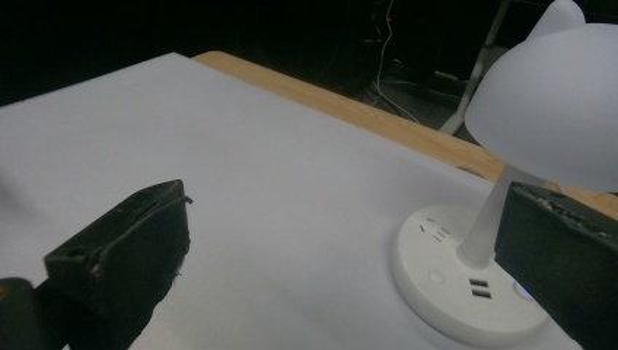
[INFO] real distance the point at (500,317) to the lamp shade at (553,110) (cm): 14.6
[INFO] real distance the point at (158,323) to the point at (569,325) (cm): 24.1
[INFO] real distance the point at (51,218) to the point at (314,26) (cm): 147.9
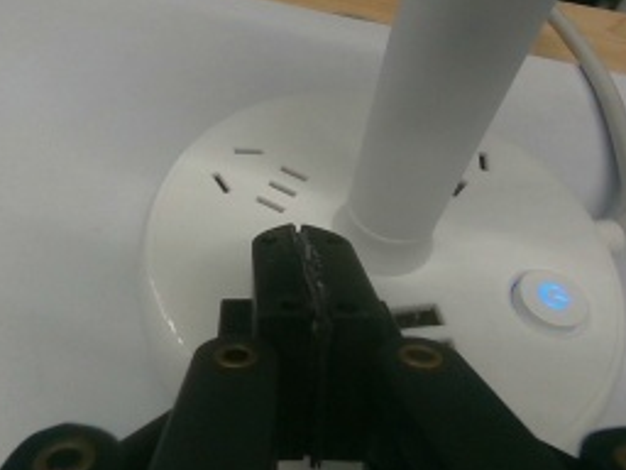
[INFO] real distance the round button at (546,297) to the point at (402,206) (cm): 4.7
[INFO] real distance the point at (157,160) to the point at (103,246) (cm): 3.9
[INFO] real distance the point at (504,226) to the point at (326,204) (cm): 4.5
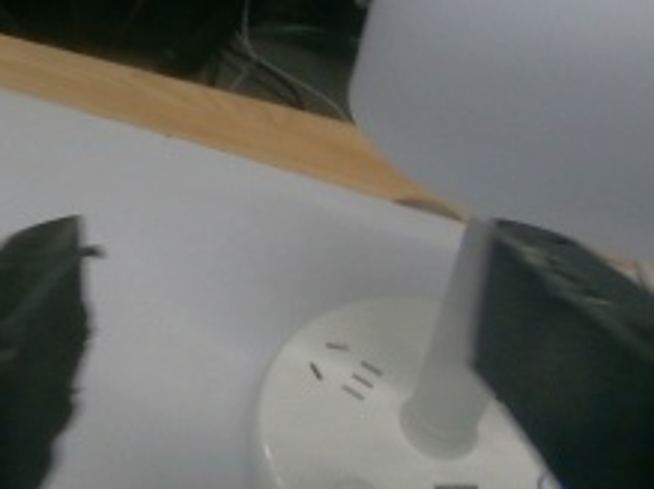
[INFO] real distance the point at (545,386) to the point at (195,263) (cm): 23.1
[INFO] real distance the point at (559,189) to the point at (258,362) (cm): 17.4
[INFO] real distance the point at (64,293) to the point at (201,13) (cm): 172.8
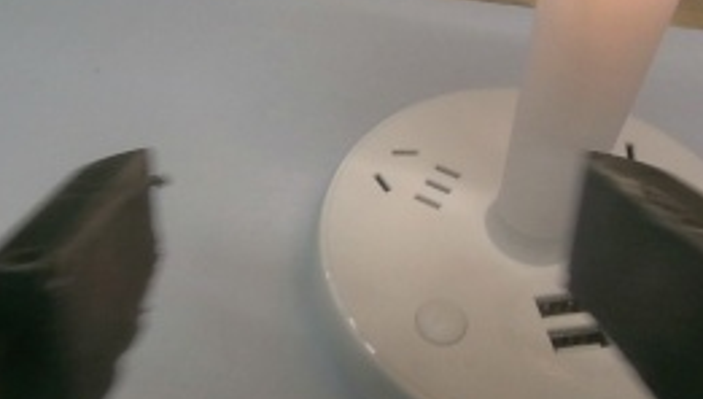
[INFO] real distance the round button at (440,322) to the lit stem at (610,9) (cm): 8.1
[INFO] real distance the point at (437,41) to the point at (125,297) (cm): 21.0
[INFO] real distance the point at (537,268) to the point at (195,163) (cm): 12.9
